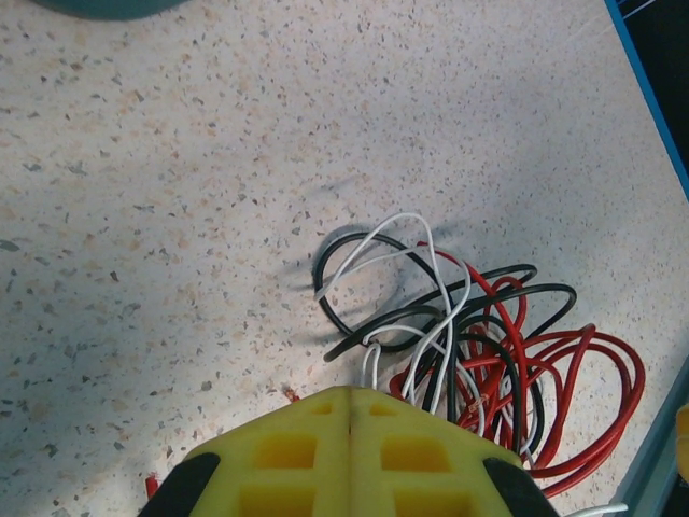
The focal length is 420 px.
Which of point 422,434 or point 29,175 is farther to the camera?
point 29,175

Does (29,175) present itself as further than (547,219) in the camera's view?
No

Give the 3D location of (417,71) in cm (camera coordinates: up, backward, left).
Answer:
(11.1, -24.9, -4.3)

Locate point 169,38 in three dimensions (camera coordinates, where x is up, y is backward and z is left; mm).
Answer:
(88, -166, 70)

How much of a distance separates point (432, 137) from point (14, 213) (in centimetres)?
19.9

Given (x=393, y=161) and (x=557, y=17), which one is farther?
(x=557, y=17)

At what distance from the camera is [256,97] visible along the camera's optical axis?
0.18 meters

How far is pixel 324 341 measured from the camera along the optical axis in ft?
0.57

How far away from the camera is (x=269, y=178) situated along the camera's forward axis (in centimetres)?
17.7

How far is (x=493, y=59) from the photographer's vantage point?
0.30 m

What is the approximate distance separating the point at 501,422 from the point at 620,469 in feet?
0.49

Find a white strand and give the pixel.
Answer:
(429, 239)

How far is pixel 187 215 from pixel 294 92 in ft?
0.27

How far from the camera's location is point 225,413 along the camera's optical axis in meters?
0.15

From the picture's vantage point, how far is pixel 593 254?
1.043ft

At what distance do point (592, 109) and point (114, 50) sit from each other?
1.269ft

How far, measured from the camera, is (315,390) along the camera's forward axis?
6.61 inches

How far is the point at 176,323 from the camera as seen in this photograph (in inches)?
5.69
